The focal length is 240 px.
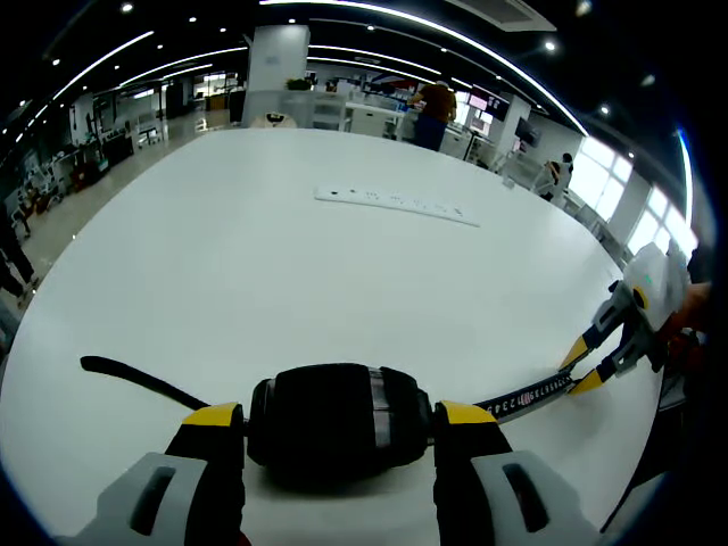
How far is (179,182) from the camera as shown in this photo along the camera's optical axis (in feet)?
1.094

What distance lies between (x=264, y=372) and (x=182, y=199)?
318mm

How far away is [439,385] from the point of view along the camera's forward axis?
0.174m

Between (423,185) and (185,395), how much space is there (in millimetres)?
527

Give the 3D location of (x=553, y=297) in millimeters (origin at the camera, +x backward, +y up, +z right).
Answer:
(-297, -10, 330)

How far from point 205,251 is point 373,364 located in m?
0.207

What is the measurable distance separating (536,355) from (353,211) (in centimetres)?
30.4

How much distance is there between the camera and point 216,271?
211 mm

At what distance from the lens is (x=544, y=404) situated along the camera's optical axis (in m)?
0.168

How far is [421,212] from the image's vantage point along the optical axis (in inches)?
14.62

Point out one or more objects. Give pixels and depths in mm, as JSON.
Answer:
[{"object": "black tape measure case", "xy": [339, 416], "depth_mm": 71}]

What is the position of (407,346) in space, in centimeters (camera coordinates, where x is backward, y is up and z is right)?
(-19.5, -4.6, 4.6)

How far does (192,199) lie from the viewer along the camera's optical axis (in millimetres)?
296

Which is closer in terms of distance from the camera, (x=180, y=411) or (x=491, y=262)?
(x=180, y=411)

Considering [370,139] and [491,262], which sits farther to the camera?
[370,139]

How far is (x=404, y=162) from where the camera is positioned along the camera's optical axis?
0.583 meters

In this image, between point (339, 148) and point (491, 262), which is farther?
point (339, 148)

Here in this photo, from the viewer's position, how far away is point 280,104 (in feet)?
3.561
